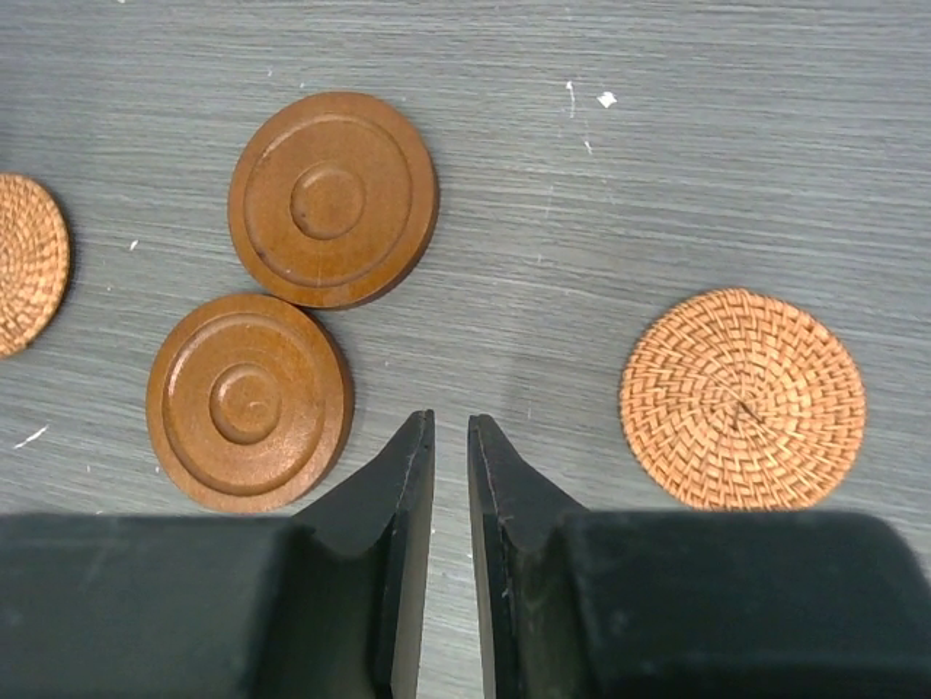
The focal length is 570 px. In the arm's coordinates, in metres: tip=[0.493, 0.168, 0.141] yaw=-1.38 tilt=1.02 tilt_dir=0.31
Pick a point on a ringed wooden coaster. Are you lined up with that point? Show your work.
Ringed wooden coaster: pixel (250, 407)
Where the gripper would land if it went straight down: (500, 429)
Gap right in the image ≈ -0.125 m
Gap up in the image ≈ 0.011 m
Image right, in the arm's axes = (cos(yaw), sin(yaw)) = (cos(-1.38), sin(-1.38)) = (0.190, -0.982)
Image up, in the arm's axes = (-sin(yaw), cos(yaw)) = (0.982, 0.190)
Move = gap right * image right + gap up * image up = -0.125 * (0.190, -0.982) + 0.011 * (0.982, 0.190) = (-0.013, 0.125) m
New position = tip + move = (0.493, 0.168) + (-0.013, 0.125) = (0.480, 0.293) m
Length of the move = sqrt((-0.013)^2 + 0.125^2) = 0.126 m
Lined up (within 0.02 m)? 0.126 >= 0.02, so no
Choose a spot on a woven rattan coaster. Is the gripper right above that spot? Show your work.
Woven rattan coaster: pixel (745, 401)
Where the gripper would land if it went straight down: (500, 429)
Gap right in the image ≈ 0.105 m
Gap up in the image ≈ 0.011 m
Image right, in the arm's axes = (cos(yaw), sin(yaw)) = (cos(-1.38), sin(-1.38)) = (0.190, -0.982)
Image up, in the arm's axes = (-sin(yaw), cos(yaw)) = (0.982, 0.190)
Move = gap right * image right + gap up * image up = 0.105 * (0.190, -0.982) + 0.011 * (0.982, 0.190) = (0.031, -0.101) m
New position = tip + move = (0.493, 0.168) + (0.031, -0.101) = (0.524, 0.067) m
Length of the move = sqrt(0.031^2 + (-0.101)^2) = 0.106 m
Lined up (within 0.02 m)? 0.106 >= 0.02, so no
